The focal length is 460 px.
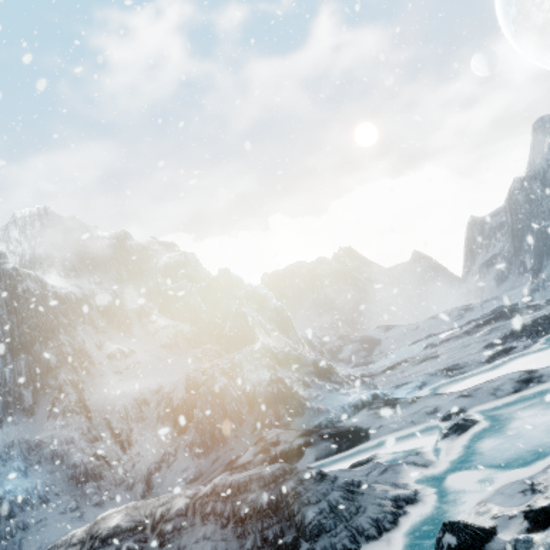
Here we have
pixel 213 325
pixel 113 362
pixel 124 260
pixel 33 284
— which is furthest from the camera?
pixel 124 260

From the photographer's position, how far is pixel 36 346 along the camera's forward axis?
32844mm

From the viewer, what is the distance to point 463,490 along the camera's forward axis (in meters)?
9.53

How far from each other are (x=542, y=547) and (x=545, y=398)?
32.3ft

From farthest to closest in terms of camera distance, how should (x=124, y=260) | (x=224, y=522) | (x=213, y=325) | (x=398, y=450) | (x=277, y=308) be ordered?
1. (x=124, y=260)
2. (x=277, y=308)
3. (x=213, y=325)
4. (x=398, y=450)
5. (x=224, y=522)

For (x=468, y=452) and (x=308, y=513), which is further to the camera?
(x=468, y=452)

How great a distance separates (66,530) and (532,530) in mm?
17868

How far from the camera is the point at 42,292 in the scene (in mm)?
36490

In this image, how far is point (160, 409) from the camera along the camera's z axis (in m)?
25.6

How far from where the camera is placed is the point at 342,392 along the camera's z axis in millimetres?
24943

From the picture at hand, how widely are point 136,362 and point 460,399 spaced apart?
25.7 meters

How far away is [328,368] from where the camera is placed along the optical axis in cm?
2717

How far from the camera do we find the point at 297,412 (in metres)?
22.8

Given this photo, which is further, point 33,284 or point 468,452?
point 33,284

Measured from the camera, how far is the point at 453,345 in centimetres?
3570

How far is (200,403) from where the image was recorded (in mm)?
24570

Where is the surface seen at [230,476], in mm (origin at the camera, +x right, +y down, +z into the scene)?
(-1092, 4911, 11577)

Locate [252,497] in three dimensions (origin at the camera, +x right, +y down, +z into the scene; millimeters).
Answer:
(-470, 4797, 10238)

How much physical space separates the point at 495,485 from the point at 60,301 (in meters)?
36.5

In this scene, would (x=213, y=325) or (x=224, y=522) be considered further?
(x=213, y=325)

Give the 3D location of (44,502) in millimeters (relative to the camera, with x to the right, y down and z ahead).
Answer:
(-9610, 9438, 20012)

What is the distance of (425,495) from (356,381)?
18.7 metres

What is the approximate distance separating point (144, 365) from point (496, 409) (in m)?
26.5
